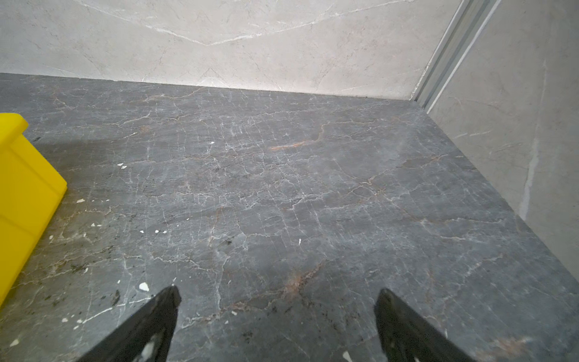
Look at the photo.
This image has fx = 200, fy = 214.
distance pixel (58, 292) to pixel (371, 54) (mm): 526
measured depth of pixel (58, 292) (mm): 155
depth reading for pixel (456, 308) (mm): 167
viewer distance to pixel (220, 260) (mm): 180
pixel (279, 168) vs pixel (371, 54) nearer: pixel (279, 168)
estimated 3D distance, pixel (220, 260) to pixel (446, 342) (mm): 158
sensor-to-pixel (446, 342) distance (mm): 61
